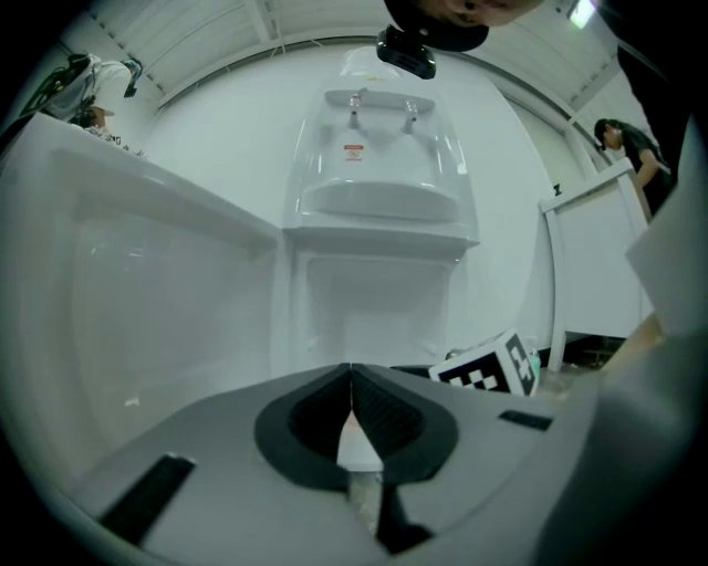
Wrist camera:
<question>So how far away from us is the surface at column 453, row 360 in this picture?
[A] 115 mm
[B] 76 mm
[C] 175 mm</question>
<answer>A</answer>
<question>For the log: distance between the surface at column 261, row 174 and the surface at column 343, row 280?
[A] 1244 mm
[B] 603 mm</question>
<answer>B</answer>
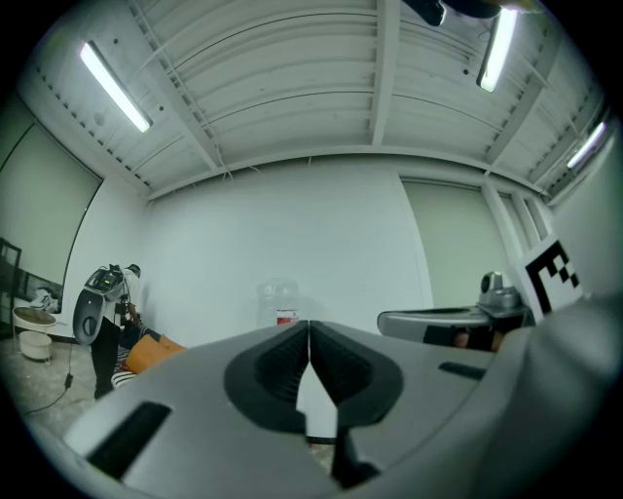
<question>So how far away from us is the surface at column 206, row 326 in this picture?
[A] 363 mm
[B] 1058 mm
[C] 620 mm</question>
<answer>B</answer>
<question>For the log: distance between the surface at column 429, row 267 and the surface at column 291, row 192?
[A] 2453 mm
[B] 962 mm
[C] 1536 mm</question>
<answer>C</answer>
